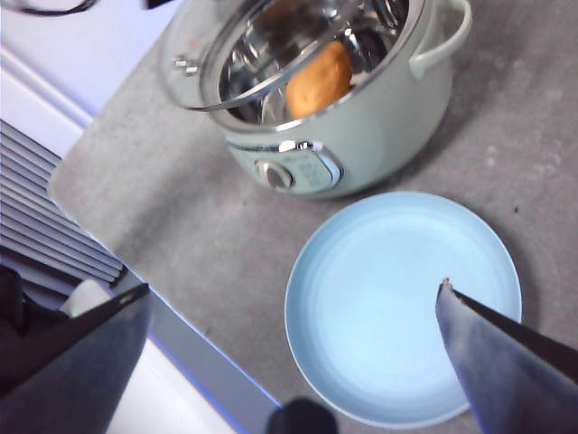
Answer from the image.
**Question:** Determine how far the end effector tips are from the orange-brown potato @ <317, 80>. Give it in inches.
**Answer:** Roughly 12.2 inches.

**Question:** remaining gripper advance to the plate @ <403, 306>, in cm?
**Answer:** About 19.1 centimeters.

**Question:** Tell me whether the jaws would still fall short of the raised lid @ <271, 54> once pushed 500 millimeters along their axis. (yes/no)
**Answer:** no

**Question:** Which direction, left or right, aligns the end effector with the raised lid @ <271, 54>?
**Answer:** left

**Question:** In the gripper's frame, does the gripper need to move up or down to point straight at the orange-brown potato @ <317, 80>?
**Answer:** Up.

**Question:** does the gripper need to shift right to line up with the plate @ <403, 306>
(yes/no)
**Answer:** yes

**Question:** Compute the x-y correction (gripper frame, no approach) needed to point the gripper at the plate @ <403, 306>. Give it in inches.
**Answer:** 3.7 inches to the right; 5.2 inches down.

